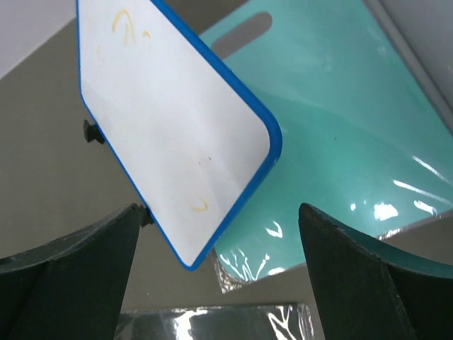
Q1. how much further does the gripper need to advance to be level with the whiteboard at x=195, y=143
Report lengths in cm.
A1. 7.3

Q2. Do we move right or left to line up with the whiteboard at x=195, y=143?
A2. left

